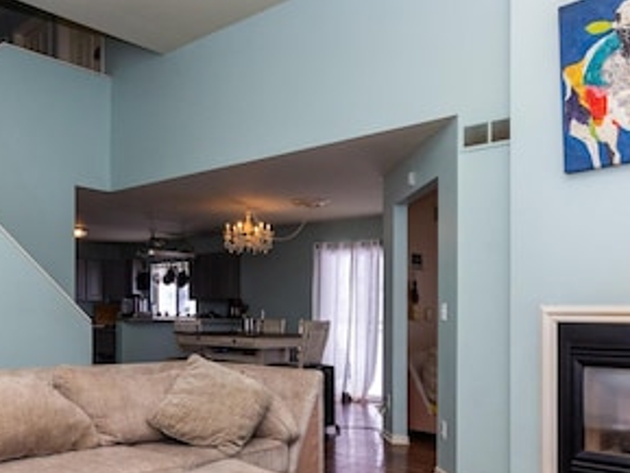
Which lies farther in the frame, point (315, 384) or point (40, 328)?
point (40, 328)

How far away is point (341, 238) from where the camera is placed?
961 cm

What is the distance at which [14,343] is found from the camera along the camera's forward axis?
4874 millimetres

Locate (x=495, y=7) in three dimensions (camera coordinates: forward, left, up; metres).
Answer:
(4.31, -0.99, 1.28)

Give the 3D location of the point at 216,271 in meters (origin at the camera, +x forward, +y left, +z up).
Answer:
(10.77, 1.60, -0.57)

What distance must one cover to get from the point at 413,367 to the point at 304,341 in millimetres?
1216

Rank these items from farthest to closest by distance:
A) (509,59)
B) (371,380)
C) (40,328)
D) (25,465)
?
(371,380), (40,328), (509,59), (25,465)

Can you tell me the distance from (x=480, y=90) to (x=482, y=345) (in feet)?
4.92

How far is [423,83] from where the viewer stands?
459 cm

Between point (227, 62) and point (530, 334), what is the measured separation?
3353mm

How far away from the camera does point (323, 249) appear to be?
32.0 ft

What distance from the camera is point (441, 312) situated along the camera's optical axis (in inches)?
182

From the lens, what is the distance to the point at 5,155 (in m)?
5.71

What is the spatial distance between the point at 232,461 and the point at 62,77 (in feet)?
15.8

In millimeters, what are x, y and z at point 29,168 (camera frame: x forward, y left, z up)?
(5905, 2595, 625)

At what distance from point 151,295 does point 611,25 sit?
31.5 ft

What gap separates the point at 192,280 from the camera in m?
11.1

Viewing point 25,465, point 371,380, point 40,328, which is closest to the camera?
point 25,465

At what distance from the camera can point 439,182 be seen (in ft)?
15.6

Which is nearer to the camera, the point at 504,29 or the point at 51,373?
the point at 51,373

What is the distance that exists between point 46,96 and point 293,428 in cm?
432

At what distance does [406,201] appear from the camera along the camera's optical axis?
5.87 metres

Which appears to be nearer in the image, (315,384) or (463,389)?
(315,384)
